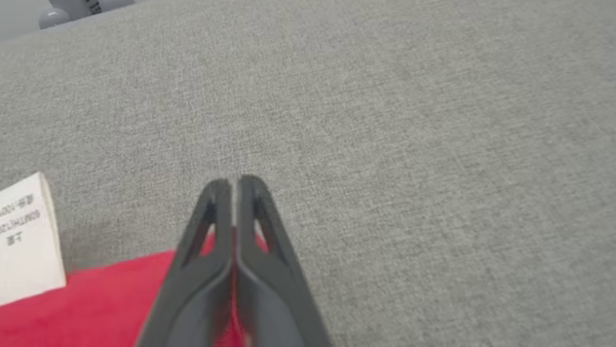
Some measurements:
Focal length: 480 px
Check which of the white label at [20, 241] and the spot at [11, 111] is farther from the camera.
A. the white label at [20, 241]
B. the spot at [11, 111]

B. the spot at [11, 111]

The spot at [416, 28] — depth?
A. 21.0 cm
B. 69.6 cm
C. 126.7 cm
D. 38.2 cm

A. 21.0 cm

How far from the spot at [11, 111] is the white label at [20, 241]?
A. 11.4 cm
B. 37.8 cm
C. 20.7 cm
D. 6.2 cm

A. 11.4 cm

